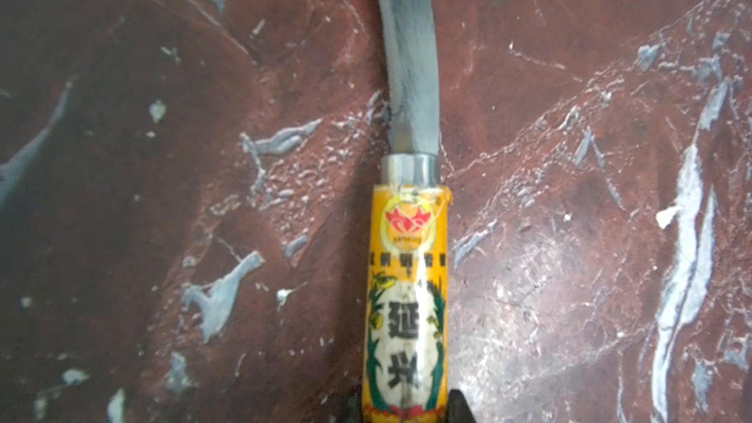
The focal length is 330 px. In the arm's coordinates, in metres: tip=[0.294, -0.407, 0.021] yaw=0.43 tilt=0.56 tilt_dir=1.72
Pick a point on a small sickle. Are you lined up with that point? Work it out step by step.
Small sickle: at (405, 301)
Going straight down, the gripper lands at: (400, 393)
Gap right in the image ≈ -0.004 m
Gap up in the image ≈ 0.032 m
Image right, in the arm's axes = (cos(yaw), sin(yaw)) = (cos(0.43), sin(0.43)) = (0.909, 0.417)
Image up, in the arm's axes = (-sin(yaw), cos(yaw)) = (-0.417, 0.909)
Move = gap right * image right + gap up * image up = -0.004 * (0.909, 0.417) + 0.032 * (-0.417, 0.909) = (-0.017, 0.027) m
Goal = tip + move = (0.294, -0.407) + (-0.017, 0.027) = (0.277, -0.380) m
Length of the move = sqrt((-0.017)^2 + 0.027^2) = 0.032 m
Lined up (within 0.02 m)? 0.032 >= 0.02, so no
